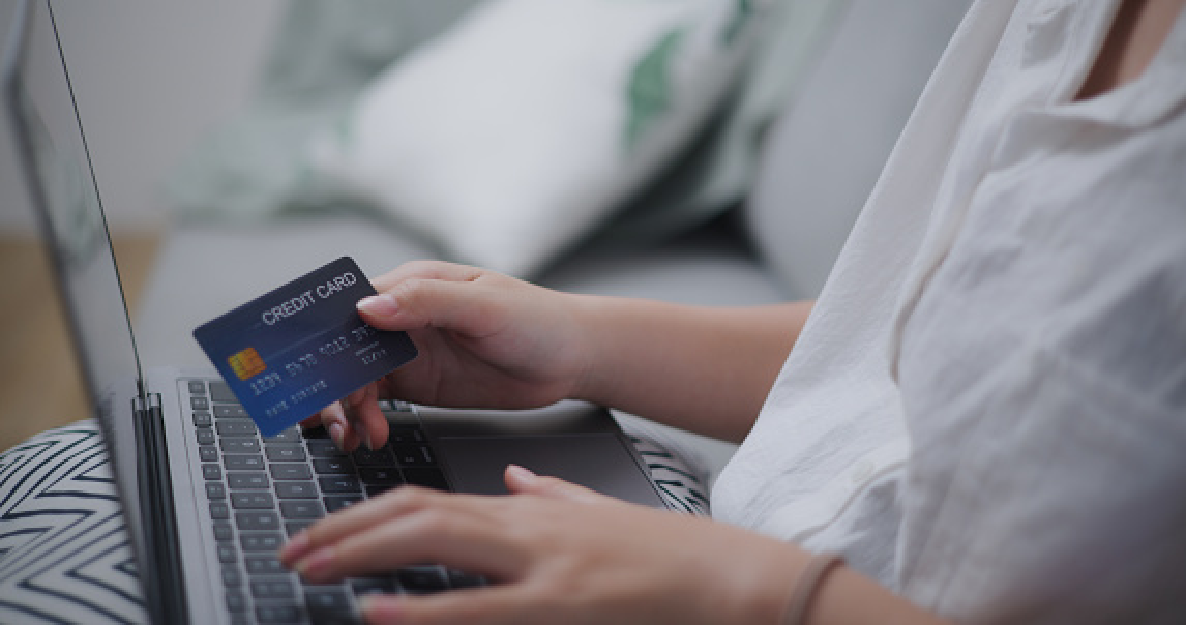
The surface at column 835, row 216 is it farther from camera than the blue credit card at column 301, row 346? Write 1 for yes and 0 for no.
1
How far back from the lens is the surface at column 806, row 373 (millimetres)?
816 millimetres.
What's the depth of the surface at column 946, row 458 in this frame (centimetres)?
67.7 centimetres.
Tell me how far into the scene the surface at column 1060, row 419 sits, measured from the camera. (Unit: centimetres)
64.9 centimetres.
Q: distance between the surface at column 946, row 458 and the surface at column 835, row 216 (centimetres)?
47.7 centimetres.
